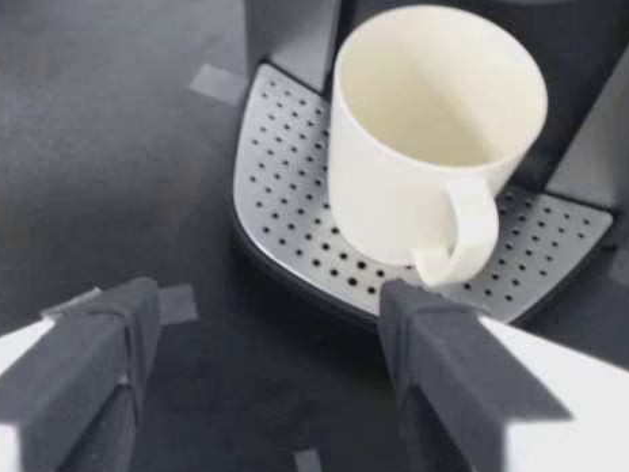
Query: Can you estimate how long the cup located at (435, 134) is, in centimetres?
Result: Around 10.8 centimetres.
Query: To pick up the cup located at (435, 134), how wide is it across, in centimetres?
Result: Around 7.2 centimetres.
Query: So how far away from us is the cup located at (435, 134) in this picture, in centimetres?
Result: Around 39.0 centimetres.
